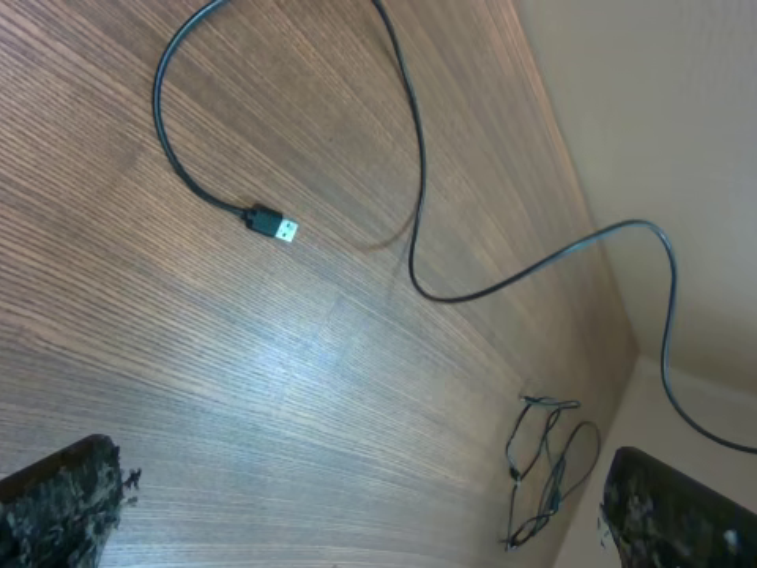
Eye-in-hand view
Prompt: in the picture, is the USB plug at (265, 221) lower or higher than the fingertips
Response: higher

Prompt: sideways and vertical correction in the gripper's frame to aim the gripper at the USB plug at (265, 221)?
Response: 0.058 m left, 0.022 m down

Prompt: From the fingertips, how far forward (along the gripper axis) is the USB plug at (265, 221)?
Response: 0.203 m

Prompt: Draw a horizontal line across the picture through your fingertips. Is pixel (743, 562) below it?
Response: yes

